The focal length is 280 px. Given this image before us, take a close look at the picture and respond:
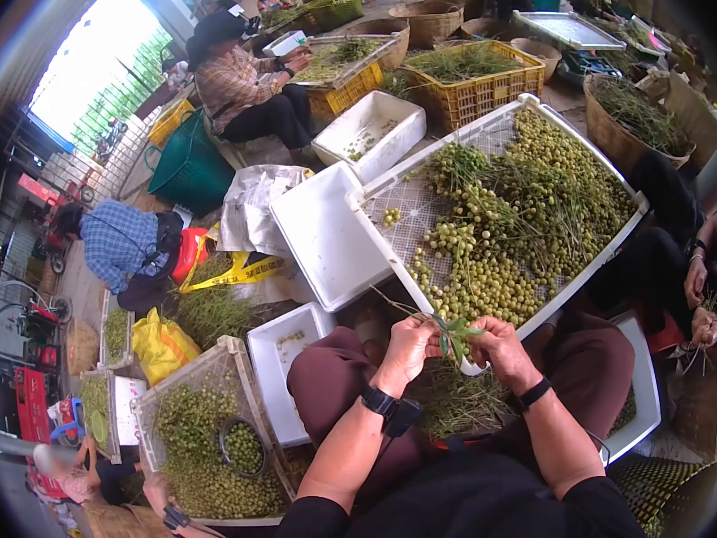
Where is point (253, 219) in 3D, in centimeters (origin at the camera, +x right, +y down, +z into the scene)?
(-40.3, -19.2, 99.6)

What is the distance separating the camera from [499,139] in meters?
0.754

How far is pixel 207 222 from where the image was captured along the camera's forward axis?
157.2 centimetres

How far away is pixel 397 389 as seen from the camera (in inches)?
16.28

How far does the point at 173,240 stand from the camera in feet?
3.592

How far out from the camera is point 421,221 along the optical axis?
2.413 feet

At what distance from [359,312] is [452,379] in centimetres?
41.7

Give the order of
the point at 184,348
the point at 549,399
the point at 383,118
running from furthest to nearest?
the point at 383,118 → the point at 184,348 → the point at 549,399

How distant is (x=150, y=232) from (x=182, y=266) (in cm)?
24.2

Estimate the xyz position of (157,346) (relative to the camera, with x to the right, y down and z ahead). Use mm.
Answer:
(-851, 311, 898)

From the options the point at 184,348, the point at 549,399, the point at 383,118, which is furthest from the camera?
the point at 383,118

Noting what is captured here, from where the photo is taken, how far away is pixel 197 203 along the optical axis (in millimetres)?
1482

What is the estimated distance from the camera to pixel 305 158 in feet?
4.379

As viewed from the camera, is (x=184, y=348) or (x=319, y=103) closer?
(x=184, y=348)

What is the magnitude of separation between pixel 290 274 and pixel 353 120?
0.791 metres

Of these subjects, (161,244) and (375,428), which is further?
(161,244)

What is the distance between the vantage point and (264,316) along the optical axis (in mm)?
1143

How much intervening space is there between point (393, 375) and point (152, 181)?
5.513ft

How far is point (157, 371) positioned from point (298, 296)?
71.7cm

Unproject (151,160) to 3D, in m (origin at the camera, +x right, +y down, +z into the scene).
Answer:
(-2.744, -1.471, 2.664)

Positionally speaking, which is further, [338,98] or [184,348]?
[338,98]

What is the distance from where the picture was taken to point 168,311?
1171 mm

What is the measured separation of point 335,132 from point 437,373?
1114mm
